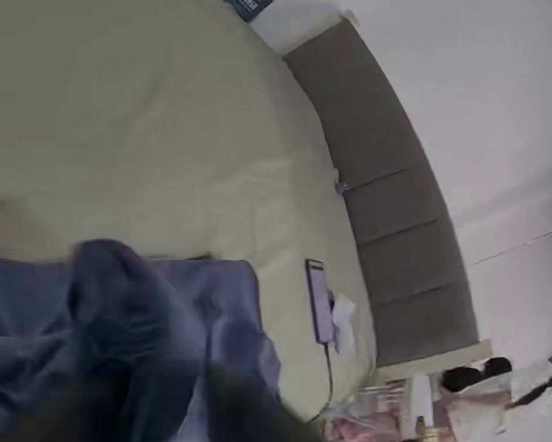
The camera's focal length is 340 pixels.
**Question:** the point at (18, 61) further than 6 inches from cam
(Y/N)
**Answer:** Y

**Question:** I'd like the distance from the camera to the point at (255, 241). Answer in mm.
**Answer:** 496 millimeters

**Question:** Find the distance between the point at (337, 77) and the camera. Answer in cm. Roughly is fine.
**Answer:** 108 centimeters

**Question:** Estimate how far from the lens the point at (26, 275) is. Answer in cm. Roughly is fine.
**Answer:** 16 centimeters

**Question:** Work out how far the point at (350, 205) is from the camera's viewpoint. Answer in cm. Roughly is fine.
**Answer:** 95 centimeters

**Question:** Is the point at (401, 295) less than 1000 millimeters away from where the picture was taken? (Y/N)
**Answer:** Y

